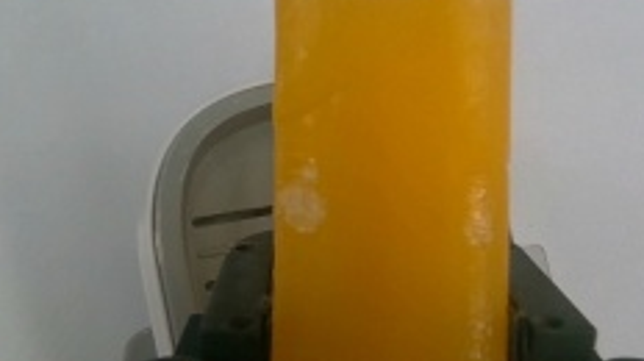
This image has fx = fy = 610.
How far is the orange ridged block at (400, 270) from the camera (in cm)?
7.4
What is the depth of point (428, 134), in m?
0.07
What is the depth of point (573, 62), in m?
0.20
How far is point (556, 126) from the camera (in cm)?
19.9
